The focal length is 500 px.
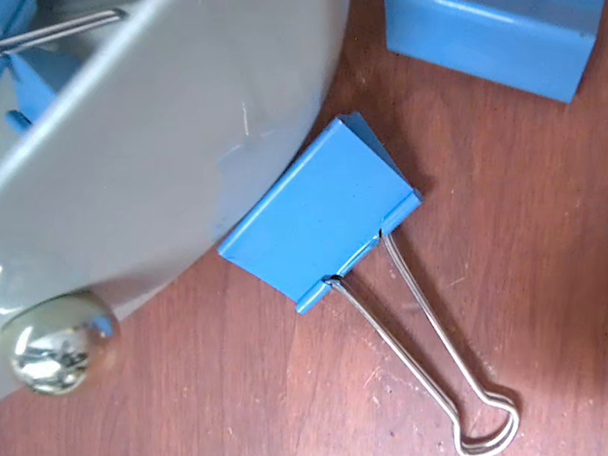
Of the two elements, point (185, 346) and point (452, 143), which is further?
point (185, 346)

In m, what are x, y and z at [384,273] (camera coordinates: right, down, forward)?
(0.025, 0.013, 0.150)

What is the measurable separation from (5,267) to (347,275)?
0.087 metres

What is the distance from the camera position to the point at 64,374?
4.74 inches

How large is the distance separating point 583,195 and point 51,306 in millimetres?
125

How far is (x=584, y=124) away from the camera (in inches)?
4.74

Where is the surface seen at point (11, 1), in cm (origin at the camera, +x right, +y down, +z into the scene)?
(-7.5, -5.6, 16.2)

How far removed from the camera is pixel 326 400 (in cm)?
16.2

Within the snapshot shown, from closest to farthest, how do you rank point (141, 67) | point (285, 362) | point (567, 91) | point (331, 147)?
1. point (141, 67)
2. point (567, 91)
3. point (331, 147)
4. point (285, 362)

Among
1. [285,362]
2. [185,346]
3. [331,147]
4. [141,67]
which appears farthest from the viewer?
[185,346]

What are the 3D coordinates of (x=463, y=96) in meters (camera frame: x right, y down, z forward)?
(0.045, -0.034, 0.136)

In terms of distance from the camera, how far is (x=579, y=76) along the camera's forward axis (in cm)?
11.0

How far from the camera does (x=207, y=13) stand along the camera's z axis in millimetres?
66

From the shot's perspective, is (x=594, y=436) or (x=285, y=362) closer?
(x=594, y=436)

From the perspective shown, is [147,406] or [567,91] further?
[147,406]

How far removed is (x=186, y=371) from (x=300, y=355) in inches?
1.82

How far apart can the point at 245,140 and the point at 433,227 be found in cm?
6.3

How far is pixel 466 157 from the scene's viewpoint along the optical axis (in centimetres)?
13.6

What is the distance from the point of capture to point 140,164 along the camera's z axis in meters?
0.086

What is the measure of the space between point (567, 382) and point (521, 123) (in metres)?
0.068

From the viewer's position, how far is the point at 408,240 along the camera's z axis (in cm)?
14.5

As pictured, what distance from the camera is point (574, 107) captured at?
121mm

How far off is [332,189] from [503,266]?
0.168ft
